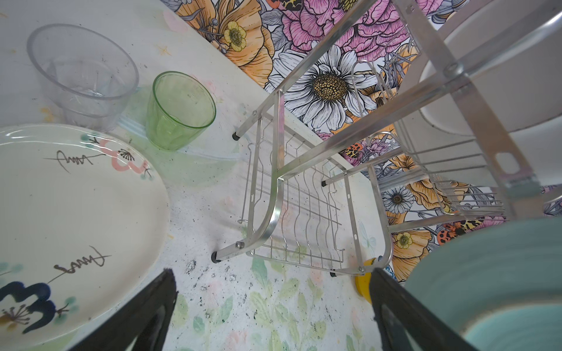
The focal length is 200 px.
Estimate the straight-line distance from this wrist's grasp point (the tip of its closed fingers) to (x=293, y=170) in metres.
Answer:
0.140

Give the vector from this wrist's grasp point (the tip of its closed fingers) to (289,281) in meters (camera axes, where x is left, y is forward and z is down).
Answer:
(-0.032, 0.290, 0.155)

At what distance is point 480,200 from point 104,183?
1019 millimetres

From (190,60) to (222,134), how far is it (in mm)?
165

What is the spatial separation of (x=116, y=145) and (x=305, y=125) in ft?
1.716

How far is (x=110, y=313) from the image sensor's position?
8.41 inches

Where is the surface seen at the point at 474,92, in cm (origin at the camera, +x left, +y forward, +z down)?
(-12.2, 12.0, -4.4)

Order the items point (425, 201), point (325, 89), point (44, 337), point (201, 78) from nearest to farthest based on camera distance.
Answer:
1. point (44, 337)
2. point (201, 78)
3. point (325, 89)
4. point (425, 201)

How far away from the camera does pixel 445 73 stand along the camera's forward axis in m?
0.130

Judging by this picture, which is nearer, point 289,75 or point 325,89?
point 289,75

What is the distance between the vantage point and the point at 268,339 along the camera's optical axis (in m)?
0.316

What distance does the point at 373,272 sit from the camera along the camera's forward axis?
9.5cm

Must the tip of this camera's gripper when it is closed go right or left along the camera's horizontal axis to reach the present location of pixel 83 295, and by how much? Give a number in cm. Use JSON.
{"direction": "left", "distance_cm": 19.1}

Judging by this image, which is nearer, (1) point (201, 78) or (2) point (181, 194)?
(2) point (181, 194)

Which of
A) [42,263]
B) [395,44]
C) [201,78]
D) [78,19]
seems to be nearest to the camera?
[42,263]

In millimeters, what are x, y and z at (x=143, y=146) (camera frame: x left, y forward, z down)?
(194, 295, -31)

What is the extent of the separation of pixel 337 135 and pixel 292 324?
1.112 ft

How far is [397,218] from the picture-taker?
85.0 centimetres

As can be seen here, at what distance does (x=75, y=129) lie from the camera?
0.752 ft

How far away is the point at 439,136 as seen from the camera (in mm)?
195

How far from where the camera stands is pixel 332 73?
0.554 meters

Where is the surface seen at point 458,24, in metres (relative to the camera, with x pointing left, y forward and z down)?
(-0.203, 0.216, -0.148)

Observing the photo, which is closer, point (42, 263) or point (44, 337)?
point (44, 337)

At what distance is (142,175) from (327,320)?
0.438 m

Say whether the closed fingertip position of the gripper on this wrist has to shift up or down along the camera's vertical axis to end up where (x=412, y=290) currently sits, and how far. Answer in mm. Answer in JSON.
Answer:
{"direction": "down", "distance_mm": 25}

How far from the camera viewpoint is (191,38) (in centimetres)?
44.8

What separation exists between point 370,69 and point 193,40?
45.6cm
